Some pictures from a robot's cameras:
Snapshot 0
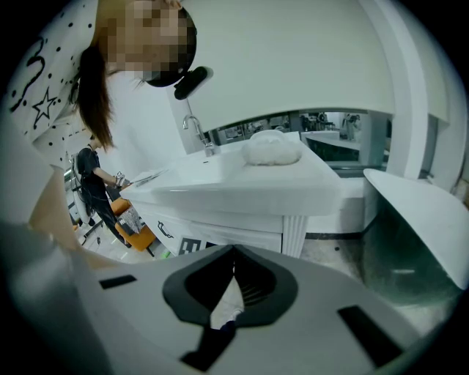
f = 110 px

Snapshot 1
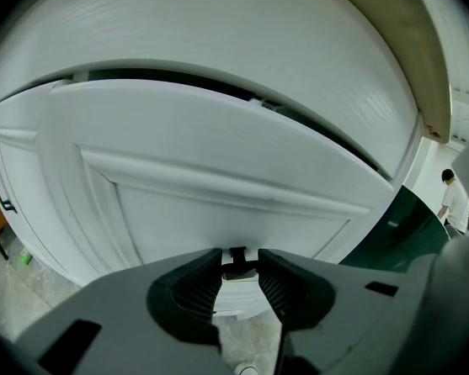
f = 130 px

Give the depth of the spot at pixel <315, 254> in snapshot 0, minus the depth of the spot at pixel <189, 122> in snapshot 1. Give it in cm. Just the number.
64.9
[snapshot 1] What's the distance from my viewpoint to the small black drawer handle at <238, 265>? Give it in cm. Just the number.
9.5
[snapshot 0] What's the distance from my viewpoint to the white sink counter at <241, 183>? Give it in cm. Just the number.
17.0
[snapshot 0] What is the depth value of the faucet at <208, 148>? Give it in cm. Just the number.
63.8
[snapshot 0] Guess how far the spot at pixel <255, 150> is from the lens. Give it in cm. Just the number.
30.1
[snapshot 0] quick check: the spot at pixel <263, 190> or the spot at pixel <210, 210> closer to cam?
spot at pixel <263, 190>
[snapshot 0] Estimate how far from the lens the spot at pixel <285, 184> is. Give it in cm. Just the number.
13.6
